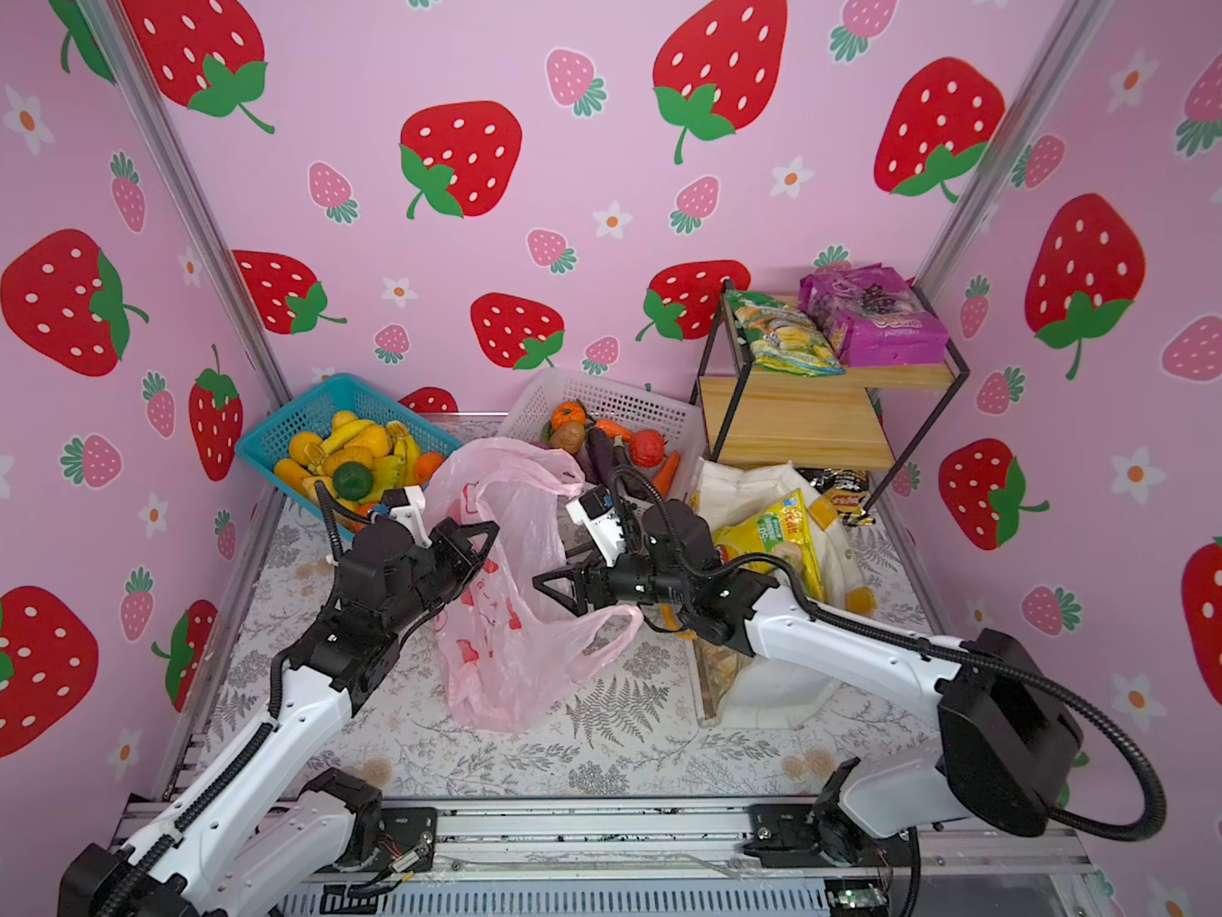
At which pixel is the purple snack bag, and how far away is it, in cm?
(873, 314), 80.2 cm
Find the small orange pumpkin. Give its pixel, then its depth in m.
(566, 412), 1.186 m
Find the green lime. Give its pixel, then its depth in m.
(353, 481), 1.011 m
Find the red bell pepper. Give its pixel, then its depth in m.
(647, 448), 1.109 m
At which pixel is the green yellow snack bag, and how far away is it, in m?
(781, 340), 0.799 m
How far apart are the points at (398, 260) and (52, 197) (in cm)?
46.2
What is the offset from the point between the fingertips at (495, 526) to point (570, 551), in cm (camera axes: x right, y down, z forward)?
9.9, 3.3, 0.8
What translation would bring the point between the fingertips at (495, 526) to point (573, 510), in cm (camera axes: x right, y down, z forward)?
9.9, -2.3, -5.1
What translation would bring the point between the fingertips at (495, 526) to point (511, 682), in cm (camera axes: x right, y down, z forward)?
2.0, 20.9, 1.7
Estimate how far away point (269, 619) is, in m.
0.955
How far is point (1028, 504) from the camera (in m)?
0.826
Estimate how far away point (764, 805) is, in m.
0.774
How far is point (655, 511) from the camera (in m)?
0.658
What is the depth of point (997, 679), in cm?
48.2
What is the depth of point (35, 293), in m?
0.642
